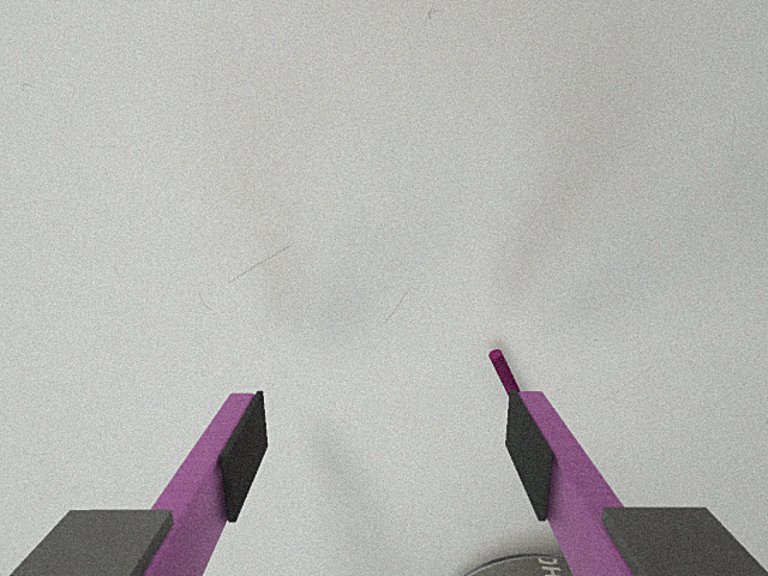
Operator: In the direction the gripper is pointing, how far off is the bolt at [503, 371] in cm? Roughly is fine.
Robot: 3 cm
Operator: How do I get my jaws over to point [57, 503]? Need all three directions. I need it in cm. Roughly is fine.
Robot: Left: 14 cm / down: 6 cm / forward: 4 cm
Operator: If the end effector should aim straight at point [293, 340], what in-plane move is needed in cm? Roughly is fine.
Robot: Left: 3 cm / up: 1 cm
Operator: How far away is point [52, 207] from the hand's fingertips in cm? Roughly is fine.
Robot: 12 cm
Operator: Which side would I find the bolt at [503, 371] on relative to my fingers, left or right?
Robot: Right
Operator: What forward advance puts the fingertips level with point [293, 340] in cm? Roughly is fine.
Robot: 3 cm
